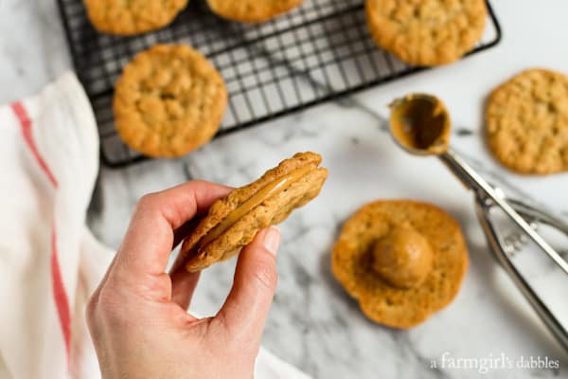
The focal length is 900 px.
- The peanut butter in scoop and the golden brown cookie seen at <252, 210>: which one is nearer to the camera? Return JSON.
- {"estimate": "golden brown cookie"}
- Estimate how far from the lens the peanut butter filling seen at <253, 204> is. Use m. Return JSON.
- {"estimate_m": 0.385}
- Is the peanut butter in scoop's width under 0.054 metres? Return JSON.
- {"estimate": true}
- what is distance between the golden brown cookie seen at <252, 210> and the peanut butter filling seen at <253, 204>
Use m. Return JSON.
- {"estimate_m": 0.003}
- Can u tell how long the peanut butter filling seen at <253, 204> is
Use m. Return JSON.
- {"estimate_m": 0.060}
